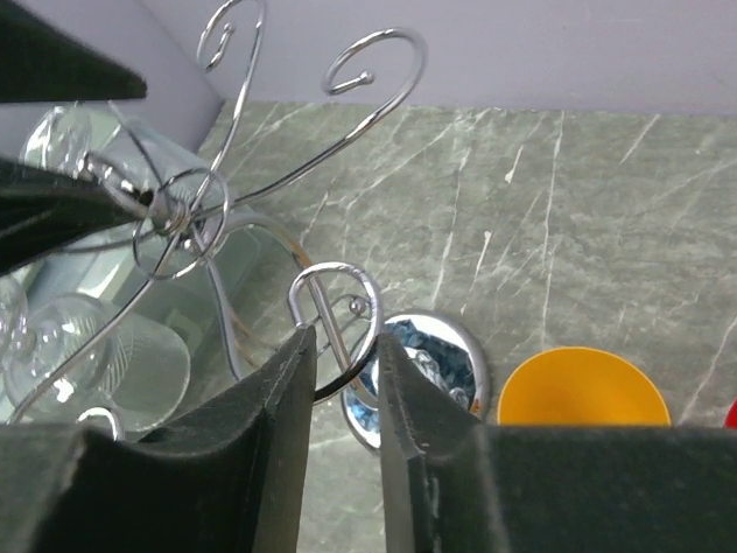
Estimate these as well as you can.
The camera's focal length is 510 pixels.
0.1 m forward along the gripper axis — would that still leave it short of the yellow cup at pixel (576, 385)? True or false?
False
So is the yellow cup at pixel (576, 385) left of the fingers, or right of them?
Easy: right.
